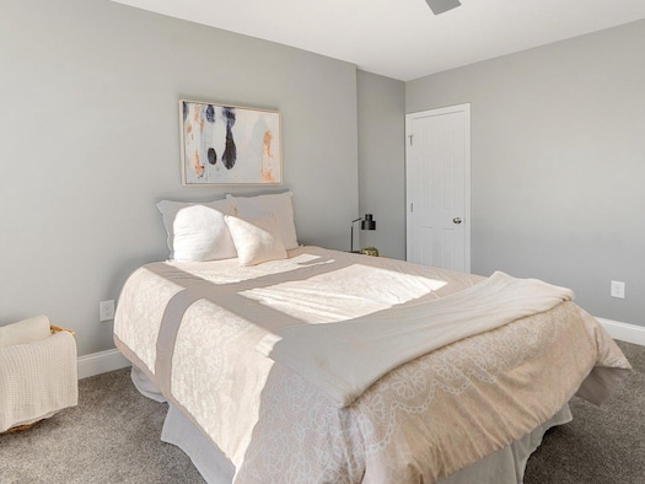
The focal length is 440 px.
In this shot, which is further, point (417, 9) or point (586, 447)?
point (417, 9)

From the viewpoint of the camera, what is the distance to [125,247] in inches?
113

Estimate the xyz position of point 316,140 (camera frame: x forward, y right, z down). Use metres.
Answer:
(3.87, -0.06, -0.90)

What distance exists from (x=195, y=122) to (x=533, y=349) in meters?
2.57

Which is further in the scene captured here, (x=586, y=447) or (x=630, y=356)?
(x=630, y=356)

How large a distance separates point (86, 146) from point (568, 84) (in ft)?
12.0

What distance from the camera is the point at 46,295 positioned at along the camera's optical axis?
260cm

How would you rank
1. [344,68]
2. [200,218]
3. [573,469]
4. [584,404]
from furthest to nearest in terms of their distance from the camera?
[344,68], [200,218], [584,404], [573,469]

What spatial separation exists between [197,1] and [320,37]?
1020 millimetres

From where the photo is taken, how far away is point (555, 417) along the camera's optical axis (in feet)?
6.81

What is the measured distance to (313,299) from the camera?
195 centimetres

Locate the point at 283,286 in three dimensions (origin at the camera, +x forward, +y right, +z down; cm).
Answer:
(219, -20, 23)

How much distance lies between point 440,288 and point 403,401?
104 centimetres

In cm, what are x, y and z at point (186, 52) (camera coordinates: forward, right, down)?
(306, -96, -134)

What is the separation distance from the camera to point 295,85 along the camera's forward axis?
3691 millimetres

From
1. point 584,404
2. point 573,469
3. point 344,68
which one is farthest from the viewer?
point 344,68

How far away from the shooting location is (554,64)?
12.1ft

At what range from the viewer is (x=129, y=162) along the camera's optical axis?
9.36 ft

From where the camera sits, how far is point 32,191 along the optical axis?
8.23 ft

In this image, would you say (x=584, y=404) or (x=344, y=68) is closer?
(x=584, y=404)

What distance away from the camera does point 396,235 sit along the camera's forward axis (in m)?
4.80

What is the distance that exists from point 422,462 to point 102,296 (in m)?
2.40

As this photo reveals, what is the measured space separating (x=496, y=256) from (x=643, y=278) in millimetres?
1146
